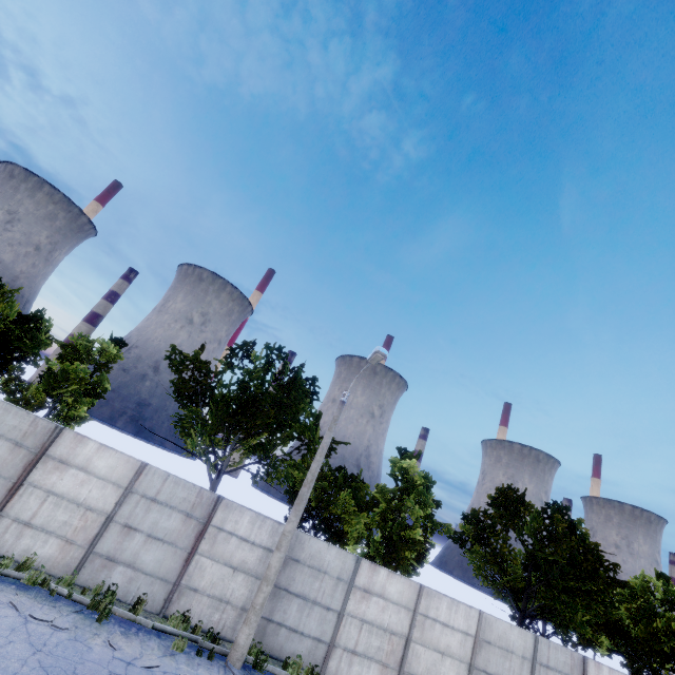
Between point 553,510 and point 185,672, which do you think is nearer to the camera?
point 185,672

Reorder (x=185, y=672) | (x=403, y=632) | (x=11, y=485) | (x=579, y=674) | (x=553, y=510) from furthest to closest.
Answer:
(x=553, y=510)
(x=579, y=674)
(x=403, y=632)
(x=11, y=485)
(x=185, y=672)

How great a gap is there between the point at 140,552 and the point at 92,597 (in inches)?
59.3

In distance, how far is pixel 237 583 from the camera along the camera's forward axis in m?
11.6

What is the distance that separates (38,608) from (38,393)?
9811mm

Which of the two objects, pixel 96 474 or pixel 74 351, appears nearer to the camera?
pixel 96 474

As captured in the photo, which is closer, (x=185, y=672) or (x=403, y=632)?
(x=185, y=672)

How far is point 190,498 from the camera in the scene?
1188 cm

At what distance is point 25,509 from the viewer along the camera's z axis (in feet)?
34.3

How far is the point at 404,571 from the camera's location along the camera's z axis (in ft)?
51.0

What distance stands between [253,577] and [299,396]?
292 inches

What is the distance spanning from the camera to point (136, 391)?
7438 centimetres

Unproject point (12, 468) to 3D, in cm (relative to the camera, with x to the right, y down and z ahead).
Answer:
(-1018, 411, 1055)

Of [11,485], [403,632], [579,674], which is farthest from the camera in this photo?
[579,674]

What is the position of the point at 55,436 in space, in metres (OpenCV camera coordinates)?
(-9.23, 3.23, 11.05)

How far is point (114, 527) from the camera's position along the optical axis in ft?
36.0

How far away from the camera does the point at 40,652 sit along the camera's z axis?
732cm

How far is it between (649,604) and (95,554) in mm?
30998

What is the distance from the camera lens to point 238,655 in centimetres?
983

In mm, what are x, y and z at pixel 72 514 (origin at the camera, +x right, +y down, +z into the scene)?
(-8449, 5627, 10750)

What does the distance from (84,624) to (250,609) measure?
4.30 meters

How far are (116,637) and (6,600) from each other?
2797 mm

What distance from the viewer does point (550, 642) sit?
14.5 metres
